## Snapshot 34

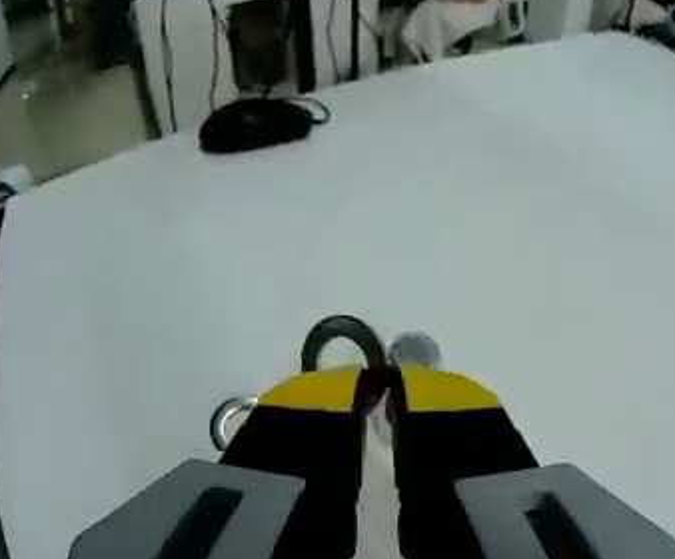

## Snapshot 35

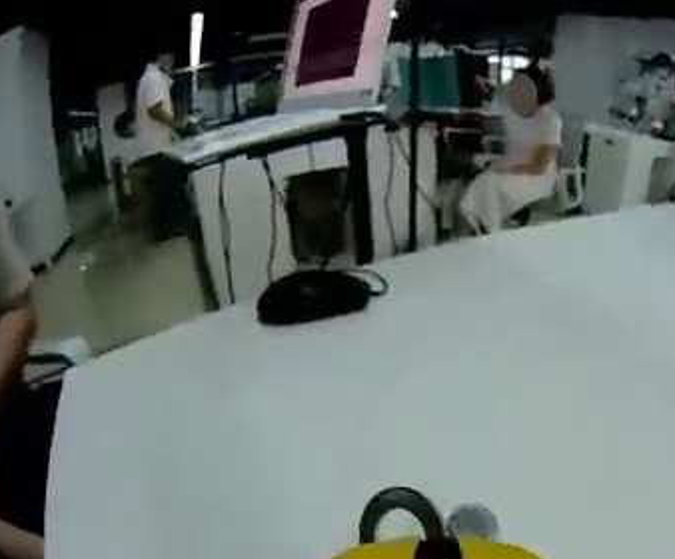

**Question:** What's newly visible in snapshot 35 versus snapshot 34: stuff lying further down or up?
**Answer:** up

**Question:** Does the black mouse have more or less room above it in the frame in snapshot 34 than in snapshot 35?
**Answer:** less

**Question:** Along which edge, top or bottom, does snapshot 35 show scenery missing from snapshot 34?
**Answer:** top

